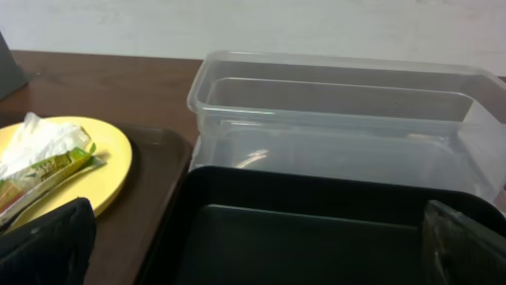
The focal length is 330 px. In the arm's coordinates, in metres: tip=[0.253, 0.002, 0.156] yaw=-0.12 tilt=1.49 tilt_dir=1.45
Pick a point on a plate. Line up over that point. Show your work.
Plate: pixel (112, 146)
Going straight down, the gripper lands: below the picture
Error right in the picture ≈ -0.153 m
Error up in the picture ≈ 0.228 m
Picture right, in the arm's axes = (cos(yaw), sin(yaw)) = (cos(-0.12), sin(-0.12)) = (0.993, -0.120)
Picture up, in the arm's axes = (-sin(yaw), cos(yaw)) = (0.120, 0.993)
Move = error right × picture right + error up × picture up = -0.153 × (0.993, -0.120) + 0.228 × (0.120, 0.993) = (-0.125, 0.245) m
Goal = tip + move = (0.253, 0.002) + (-0.125, 0.245) = (0.128, 0.247) m
Length of the move = √((-0.125)² + 0.245²) = 0.275 m
Lined up to begin with (within 0.02 m)? 0.275 ≥ 0.02, so no
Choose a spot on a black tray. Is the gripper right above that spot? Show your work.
Black tray: pixel (338, 230)
Going straight down, the gripper lands: below the picture
Error right in the picture ≈ 0.078 m
Error up in the picture ≈ 0.139 m
Picture right, in the arm's axes = (cos(yaw), sin(yaw)) = (cos(-0.12), sin(-0.12)) = (0.993, -0.120)
Picture up, in the arm's axes = (-sin(yaw), cos(yaw)) = (0.120, 0.993)
Move = error right × picture right + error up × picture up = 0.078 × (0.993, -0.120) + 0.139 × (0.120, 0.993) = (0.094, 0.129) m
Goal = tip + move = (0.253, 0.002) + (0.094, 0.129) = (0.347, 0.131) m
Length of the move = √(0.094² + 0.129²) = 0.160 m
Lined up (within 0.02 m)? 0.160 ≥ 0.02, so no
